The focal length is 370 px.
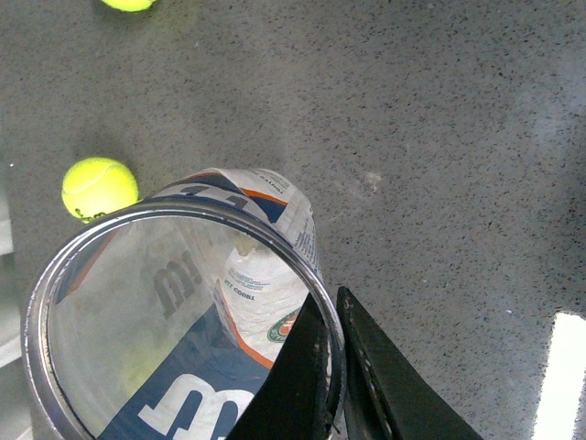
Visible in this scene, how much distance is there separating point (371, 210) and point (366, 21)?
15.6 centimetres

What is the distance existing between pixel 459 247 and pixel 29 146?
46.9 cm

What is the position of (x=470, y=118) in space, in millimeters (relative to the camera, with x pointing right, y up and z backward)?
(142, 85, -290)

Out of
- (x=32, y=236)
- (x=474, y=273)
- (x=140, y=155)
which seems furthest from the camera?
(x=32, y=236)

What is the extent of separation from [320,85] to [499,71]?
0.140 meters

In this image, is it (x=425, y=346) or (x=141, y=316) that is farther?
(x=425, y=346)

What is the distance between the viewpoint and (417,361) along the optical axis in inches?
13.19

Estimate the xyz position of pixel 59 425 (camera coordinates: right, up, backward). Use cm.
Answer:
(-5.6, -4.8, -8.6)

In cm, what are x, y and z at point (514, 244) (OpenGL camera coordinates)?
(18.2, -1.5, -29.7)

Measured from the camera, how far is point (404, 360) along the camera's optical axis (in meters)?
0.072

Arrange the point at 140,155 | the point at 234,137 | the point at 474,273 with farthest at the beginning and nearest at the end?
1. the point at 140,155
2. the point at 234,137
3. the point at 474,273

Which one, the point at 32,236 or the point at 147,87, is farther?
the point at 32,236

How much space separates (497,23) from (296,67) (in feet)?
0.523

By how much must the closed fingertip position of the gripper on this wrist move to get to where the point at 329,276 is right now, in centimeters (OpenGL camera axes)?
(2.5, -2.6, -24.1)

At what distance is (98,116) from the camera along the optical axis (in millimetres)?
384

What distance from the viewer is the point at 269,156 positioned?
339 mm

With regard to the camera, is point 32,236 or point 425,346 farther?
point 32,236

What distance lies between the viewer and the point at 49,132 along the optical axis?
1.327ft

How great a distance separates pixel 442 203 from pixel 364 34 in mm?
154

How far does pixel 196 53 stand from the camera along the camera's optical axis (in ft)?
1.118

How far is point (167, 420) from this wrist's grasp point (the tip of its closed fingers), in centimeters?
5.9

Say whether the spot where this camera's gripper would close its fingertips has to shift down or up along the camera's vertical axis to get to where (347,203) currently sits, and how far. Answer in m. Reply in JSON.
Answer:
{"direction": "up", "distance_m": 0.041}

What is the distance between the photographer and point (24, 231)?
44.3 centimetres

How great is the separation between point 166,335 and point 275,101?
0.253 m

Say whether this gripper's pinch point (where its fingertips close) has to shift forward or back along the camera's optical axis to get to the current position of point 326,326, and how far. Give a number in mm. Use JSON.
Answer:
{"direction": "back", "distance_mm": 21}

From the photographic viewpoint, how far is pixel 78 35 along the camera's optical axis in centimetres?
37.4

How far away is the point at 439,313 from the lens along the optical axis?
32.2 centimetres
